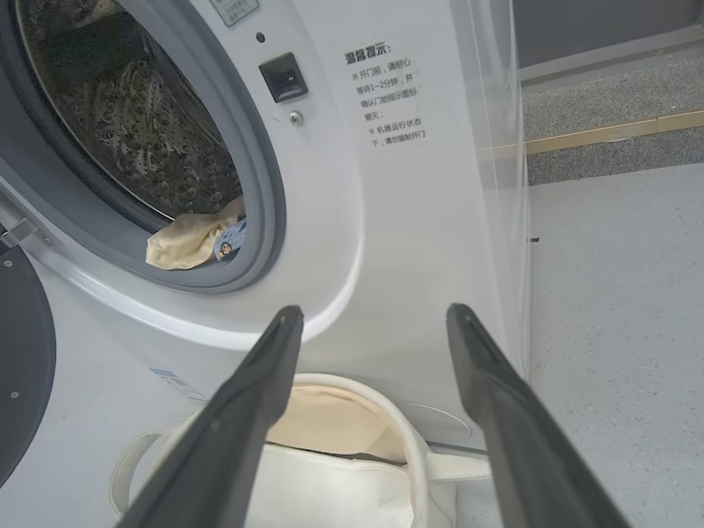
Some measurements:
Depth-wise, which is further back, the spot at pixel 605,182 or the spot at pixel 625,301? Tell me briefly. Answer: Farther: the spot at pixel 605,182
From where this photo was taken, how far away is the spot at pixel 488,304? Tell me briefly. Answer: Around 25.0 cm.
The spot at pixel 140,191: less than 22 cm from camera? Yes or no? Answer: no
Is the separation between the spot at pixel 427,226 and the camera under 50 cm? Yes or no? Answer: yes
Can you tell if the spot at pixel 441,55 is closer to the camera than the spot at pixel 560,100? Yes or no? Answer: yes
Please estimate how far the spot at pixel 140,191 lies from the spot at pixel 605,182. Tell me briefly. Answer: Looks like 89.5 cm.
how far away is the spot at pixel 488,304 from the spot at pixel 560,100
Tell me briefly. Answer: Around 86.6 cm, point to point.
